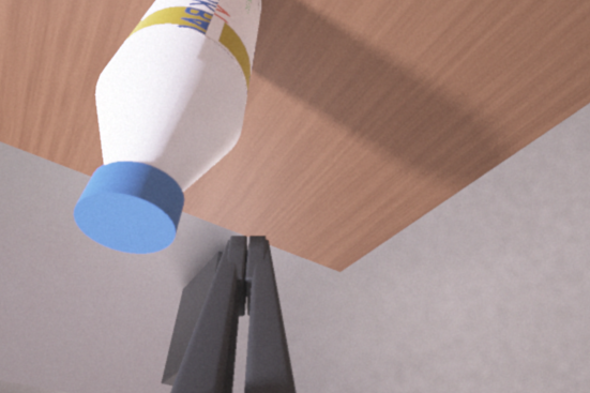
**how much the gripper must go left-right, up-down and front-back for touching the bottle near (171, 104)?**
0.9 in to the left, 2.7 in up, 0.2 in back

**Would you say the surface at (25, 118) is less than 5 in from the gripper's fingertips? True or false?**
False

